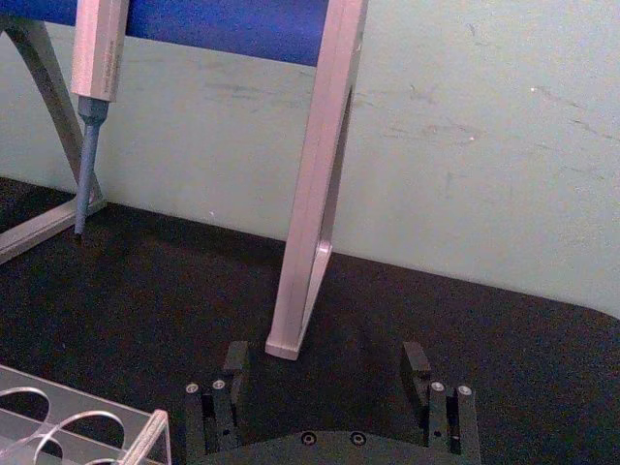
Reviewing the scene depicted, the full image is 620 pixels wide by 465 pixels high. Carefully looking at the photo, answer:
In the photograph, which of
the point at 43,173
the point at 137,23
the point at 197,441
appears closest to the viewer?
the point at 197,441

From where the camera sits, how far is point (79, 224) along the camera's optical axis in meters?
0.28

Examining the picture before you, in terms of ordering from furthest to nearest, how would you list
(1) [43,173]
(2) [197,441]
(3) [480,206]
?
1. (1) [43,173]
2. (3) [480,206]
3. (2) [197,441]

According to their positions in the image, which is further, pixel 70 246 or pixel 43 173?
pixel 43 173

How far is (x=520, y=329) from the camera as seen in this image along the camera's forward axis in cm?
36.1

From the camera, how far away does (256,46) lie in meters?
0.25

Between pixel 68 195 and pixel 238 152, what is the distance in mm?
237

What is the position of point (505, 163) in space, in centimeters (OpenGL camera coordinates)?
(19.2, 6.8, -36.9)

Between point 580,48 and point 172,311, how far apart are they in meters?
0.41

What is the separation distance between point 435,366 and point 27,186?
0.52m

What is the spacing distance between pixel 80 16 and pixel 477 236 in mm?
391

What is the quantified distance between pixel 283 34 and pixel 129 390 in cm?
25.4

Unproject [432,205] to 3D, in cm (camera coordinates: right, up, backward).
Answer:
(13.2, 2.9, -40.2)

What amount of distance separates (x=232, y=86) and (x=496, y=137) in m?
0.27

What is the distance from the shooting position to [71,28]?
40.1 cm

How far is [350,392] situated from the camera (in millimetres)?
273

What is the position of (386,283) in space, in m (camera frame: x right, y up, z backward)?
(0.082, -0.053, -0.399)

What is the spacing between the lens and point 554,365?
0.33 meters

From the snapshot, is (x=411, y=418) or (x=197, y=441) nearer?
(x=197, y=441)

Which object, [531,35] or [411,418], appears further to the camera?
[531,35]

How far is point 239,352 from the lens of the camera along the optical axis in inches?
6.06

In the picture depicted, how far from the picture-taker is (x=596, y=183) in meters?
0.36

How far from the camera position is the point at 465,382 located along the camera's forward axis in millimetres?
296
